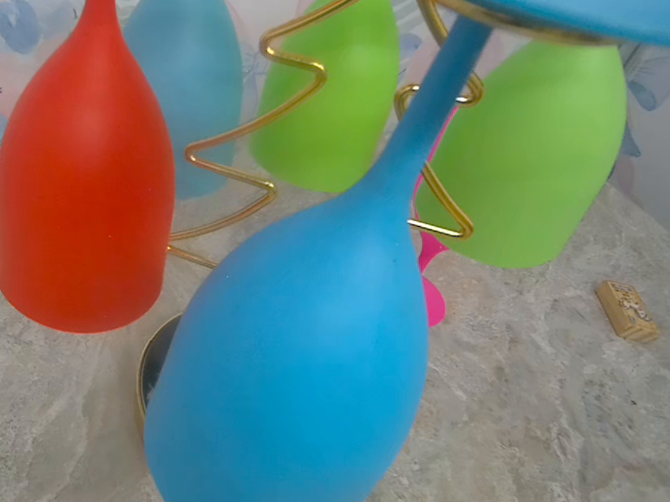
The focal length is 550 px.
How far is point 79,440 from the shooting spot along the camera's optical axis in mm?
326

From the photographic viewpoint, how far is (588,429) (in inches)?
20.18

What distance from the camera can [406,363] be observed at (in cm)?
15.6

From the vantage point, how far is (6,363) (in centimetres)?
34.0

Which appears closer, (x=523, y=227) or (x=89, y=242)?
(x=89, y=242)

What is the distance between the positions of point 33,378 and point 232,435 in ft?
0.864

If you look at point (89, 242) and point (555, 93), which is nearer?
point (89, 242)

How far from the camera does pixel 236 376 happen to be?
0.148 m

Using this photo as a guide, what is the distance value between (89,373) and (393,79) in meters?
0.269

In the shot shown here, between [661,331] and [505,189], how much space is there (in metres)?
0.408

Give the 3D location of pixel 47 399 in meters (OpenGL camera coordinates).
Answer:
(-0.193, -0.097, -0.336)

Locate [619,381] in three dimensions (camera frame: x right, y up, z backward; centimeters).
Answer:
(22.4, -10.5, -56.9)

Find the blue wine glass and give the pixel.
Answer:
[294, 372]

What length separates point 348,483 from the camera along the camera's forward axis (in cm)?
16.1

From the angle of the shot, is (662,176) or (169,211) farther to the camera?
(662,176)

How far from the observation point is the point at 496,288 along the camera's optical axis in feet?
1.995

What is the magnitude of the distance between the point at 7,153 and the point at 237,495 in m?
0.147

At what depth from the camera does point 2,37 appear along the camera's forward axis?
482mm
